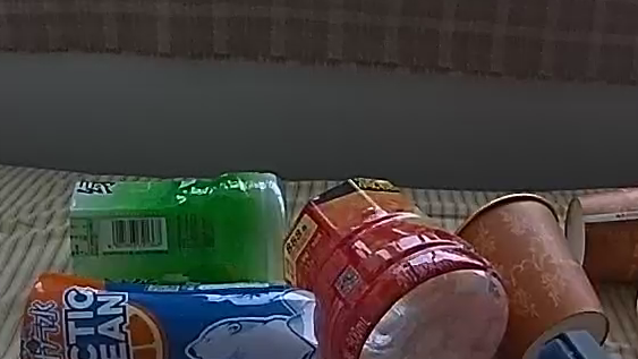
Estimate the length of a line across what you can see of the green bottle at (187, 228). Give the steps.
Physical size ≈ 11.4 cm
Edge pixels: (69, 230), (284, 227)
Apparent size = √((284 - 69)² + (230 - 227)²) = 215 px
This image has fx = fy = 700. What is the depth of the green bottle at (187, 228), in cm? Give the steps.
Depth = focal length × physical size / apparent size = 700 × 11.4 / 215 = 37.1 cm
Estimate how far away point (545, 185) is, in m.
0.612
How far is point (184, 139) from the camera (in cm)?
61.1
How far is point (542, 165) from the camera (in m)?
0.606
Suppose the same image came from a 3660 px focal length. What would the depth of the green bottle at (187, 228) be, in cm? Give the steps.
Depth = focal length × physical size / apparent size = 3660 × 11.4 / 215 = 194.1 cm
